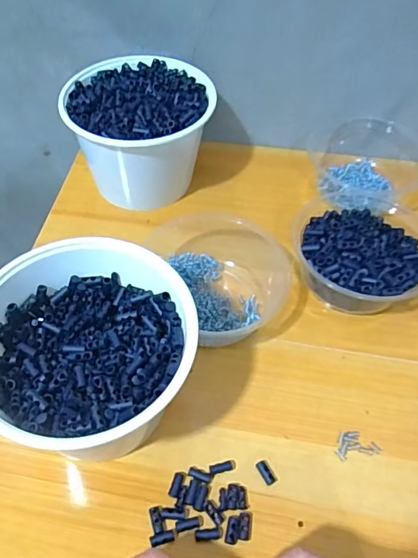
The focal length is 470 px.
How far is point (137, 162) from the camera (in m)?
0.507
